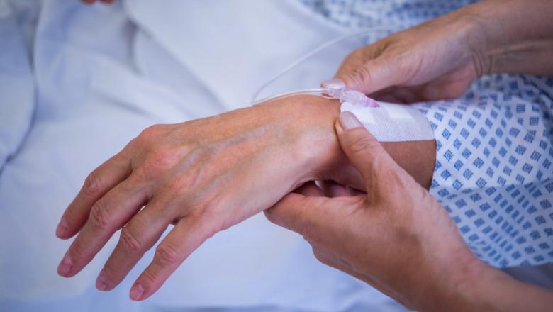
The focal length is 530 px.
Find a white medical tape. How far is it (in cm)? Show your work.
Location: (393, 122)
Edge pixels: (340, 109), (433, 132)
Size in pixels = √((433 - 340)² + (132 - 109)²) = 96 px
Real size ≈ 6.1 cm
Distance from the camera = focal length · real size / size in pixels = 530 · 6.1 / 96 = 33.7 cm
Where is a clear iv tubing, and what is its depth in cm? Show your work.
Location: (321, 90)
Edge pixels: (252, 104), (399, 29)
Size in pixels = √((399 - 252)² + (104 - 29)²) = 165 px
Real size ≈ 10.7 cm
Distance from the camera = focal length · real size / size in pixels = 530 · 10.7 / 165 = 34.4 cm
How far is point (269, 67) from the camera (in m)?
0.428
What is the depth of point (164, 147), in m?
0.316
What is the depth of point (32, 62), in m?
0.420
